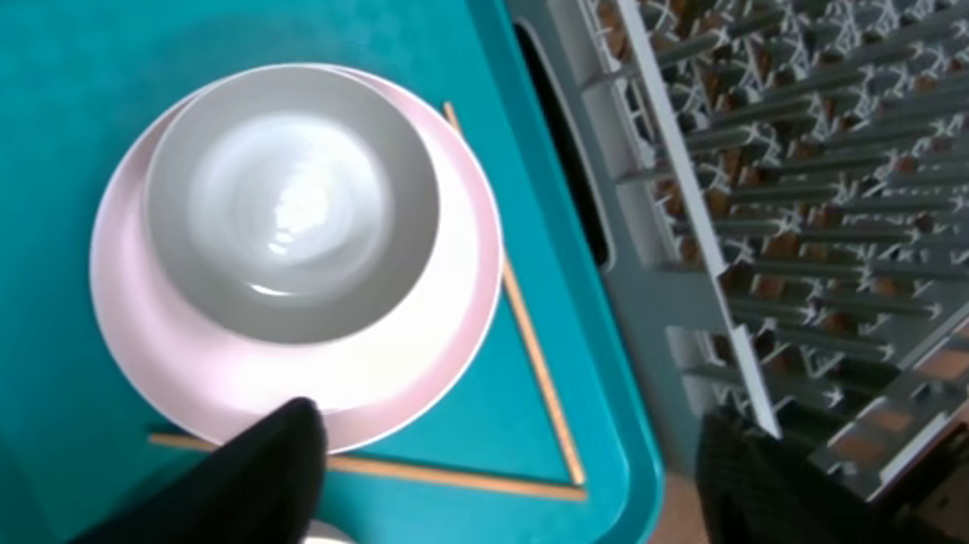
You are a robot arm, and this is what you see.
Need to align with the teal tray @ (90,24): what's my horizontal and vertical correction (inches)? left by 7.4 inches, up by 1.5 inches
left or right for the pale pink plate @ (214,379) left
The teal tray: how far in front of the fingers, along the direction the hand points (inches)? about 7.9 inches
the depth at the pale pink plate (inches)? about 10.6 inches
